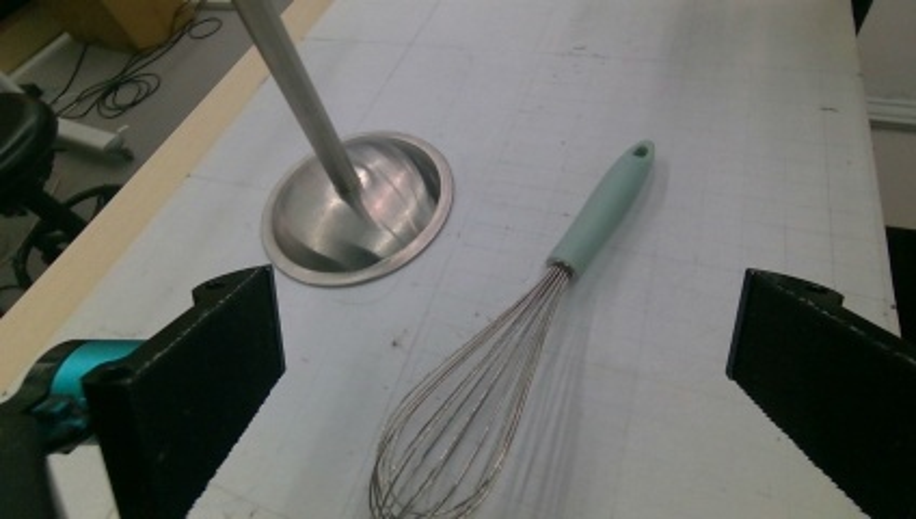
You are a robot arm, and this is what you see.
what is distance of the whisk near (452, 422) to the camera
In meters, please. I'd say 0.252 meters.
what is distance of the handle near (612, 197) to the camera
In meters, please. I'd say 0.292 meters.
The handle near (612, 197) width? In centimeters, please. I'd say 2.5 centimeters.
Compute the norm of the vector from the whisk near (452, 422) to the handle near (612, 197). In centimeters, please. Around 16.5 centimeters, point to point.
